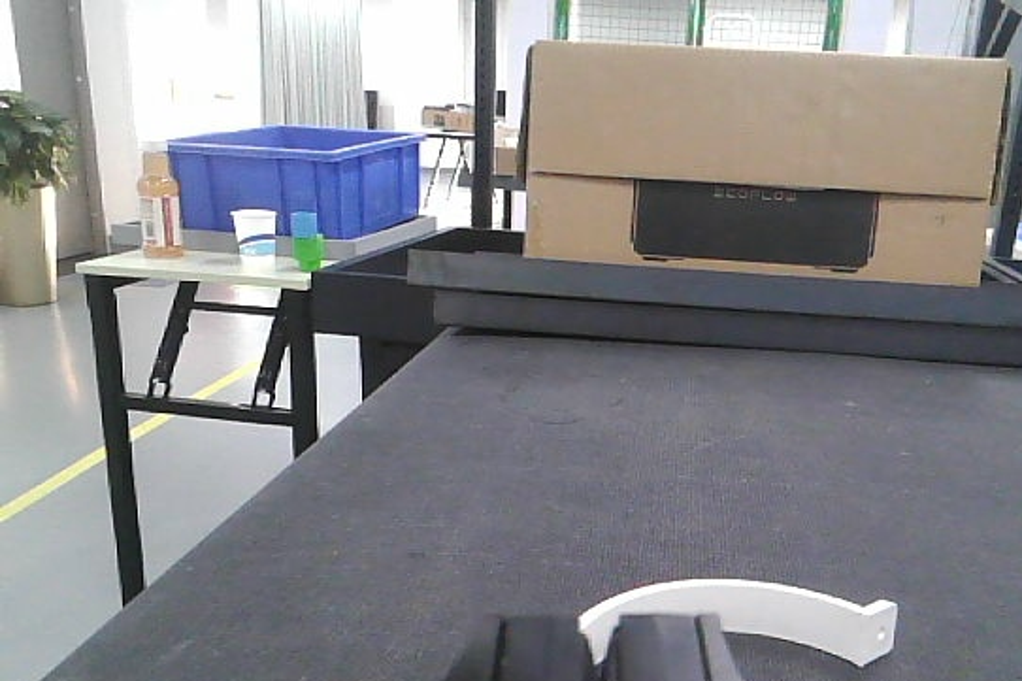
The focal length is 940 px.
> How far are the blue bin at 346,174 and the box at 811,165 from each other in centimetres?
90.9
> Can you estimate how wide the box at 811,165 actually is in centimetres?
21.3
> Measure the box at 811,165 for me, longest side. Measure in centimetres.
47.3
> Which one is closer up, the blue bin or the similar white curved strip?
similar white curved strip
